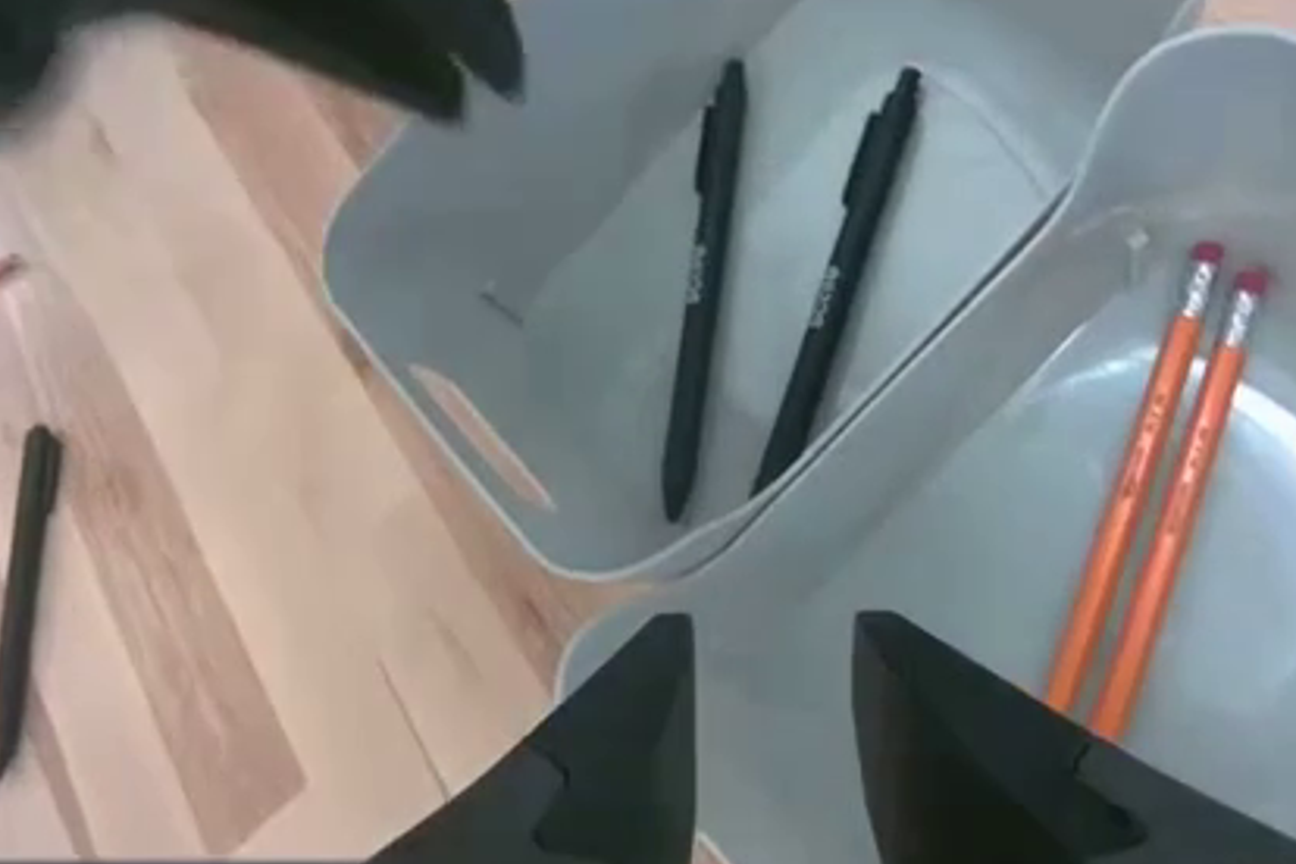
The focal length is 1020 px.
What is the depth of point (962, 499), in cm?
26.2
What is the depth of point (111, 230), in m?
0.435
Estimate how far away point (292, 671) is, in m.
0.340
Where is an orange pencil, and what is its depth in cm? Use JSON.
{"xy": [1169, 540], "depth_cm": 23.5}
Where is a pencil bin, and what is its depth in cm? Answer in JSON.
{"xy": [508, 236], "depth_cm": 30.9}
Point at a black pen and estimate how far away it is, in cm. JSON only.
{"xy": [718, 164], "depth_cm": 30.8}
